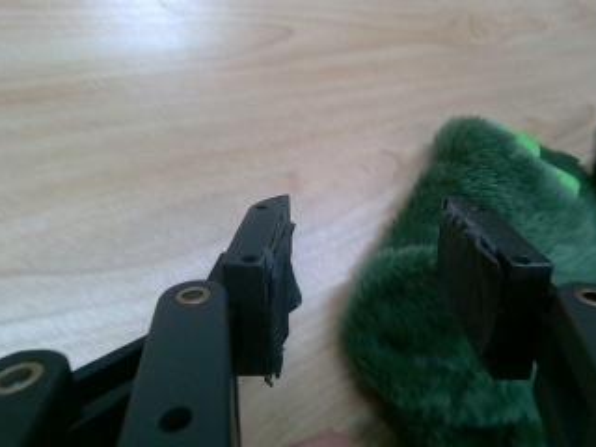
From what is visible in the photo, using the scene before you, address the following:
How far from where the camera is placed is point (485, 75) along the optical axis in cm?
18.4

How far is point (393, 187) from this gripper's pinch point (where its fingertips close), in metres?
0.039

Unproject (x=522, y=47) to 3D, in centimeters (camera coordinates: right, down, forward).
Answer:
(11.9, -9.3, 20.4)

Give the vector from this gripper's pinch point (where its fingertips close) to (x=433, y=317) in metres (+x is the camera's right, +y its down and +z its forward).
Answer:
(0.015, 0.015, -0.018)

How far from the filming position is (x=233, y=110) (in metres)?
0.135

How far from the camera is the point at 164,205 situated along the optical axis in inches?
4.54

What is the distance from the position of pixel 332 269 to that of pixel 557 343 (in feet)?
0.221

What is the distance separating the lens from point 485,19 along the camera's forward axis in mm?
204

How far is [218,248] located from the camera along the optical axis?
0.377 ft

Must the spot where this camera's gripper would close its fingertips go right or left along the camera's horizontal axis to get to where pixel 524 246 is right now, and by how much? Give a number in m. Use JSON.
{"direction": "right", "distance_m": 0.024}

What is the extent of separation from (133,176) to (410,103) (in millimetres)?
108

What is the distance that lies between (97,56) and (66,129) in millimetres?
28

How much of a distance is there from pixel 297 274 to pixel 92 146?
6.8cm

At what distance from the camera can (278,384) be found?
4.13 inches

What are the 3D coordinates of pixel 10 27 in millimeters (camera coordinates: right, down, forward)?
(-84, -58, 124)

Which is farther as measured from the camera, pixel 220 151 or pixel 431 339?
pixel 220 151

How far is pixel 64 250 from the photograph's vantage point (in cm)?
10.4

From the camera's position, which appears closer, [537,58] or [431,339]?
[431,339]

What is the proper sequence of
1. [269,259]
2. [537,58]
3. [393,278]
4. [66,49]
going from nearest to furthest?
[269,259], [393,278], [66,49], [537,58]

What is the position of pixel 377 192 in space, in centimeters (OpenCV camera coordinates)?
(2.8, -1.1, 13.8)

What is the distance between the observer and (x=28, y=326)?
95mm

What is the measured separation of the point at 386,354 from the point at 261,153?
0.236ft

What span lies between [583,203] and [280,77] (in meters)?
0.109

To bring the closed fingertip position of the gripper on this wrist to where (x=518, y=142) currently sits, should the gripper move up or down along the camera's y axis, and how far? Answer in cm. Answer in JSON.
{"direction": "up", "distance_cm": 3.2}

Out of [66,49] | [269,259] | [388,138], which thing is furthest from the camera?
[388,138]

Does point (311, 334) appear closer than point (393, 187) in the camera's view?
Yes

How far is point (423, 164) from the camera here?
0.492 feet
